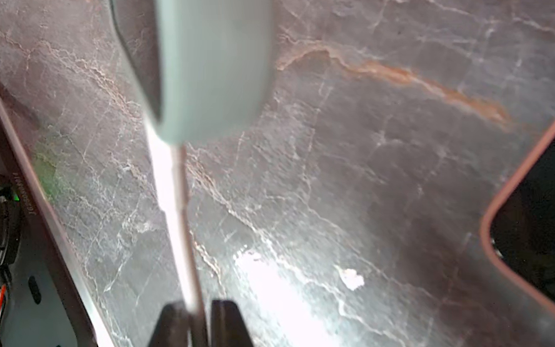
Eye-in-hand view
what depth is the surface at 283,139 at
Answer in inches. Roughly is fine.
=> 8 in from the camera.
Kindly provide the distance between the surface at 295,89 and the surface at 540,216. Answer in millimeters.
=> I get 93 mm.
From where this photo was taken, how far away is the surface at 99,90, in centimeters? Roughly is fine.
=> Its depth is about 24 cm.
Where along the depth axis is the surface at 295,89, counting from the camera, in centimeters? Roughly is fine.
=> It's about 19 cm away.
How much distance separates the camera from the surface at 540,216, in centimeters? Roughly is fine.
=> Roughly 15 cm from the viewpoint.
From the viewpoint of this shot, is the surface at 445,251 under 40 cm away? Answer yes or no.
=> yes
